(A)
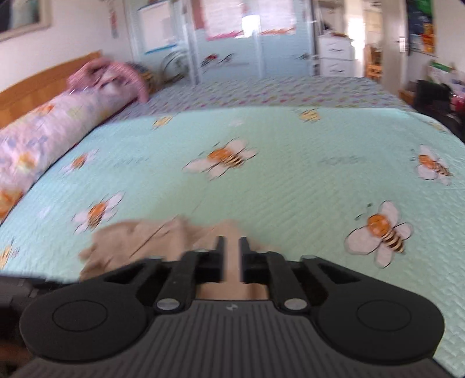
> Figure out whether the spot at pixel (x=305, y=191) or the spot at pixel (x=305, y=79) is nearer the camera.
spot at pixel (x=305, y=191)
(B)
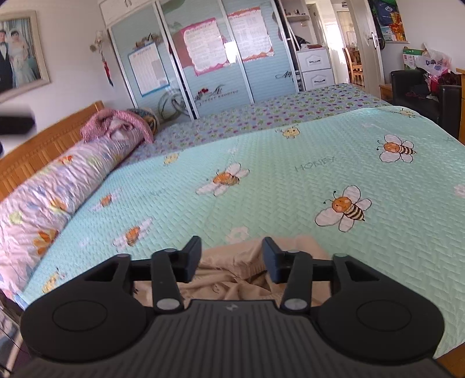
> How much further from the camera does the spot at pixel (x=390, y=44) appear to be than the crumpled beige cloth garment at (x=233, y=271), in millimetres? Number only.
1218
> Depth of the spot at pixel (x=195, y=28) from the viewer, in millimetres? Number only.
1847
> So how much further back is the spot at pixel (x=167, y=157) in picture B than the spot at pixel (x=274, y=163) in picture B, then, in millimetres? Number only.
366
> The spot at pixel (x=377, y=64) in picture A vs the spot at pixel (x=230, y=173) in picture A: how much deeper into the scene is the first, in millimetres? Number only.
2732
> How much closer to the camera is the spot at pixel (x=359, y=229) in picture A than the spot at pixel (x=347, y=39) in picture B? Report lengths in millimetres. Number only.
3151
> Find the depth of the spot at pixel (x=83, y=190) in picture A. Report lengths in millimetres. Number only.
496
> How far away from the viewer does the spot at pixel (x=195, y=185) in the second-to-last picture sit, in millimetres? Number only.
441
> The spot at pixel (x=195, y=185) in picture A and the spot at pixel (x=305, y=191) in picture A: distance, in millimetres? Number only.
216
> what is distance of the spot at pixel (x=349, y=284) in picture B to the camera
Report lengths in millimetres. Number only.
64
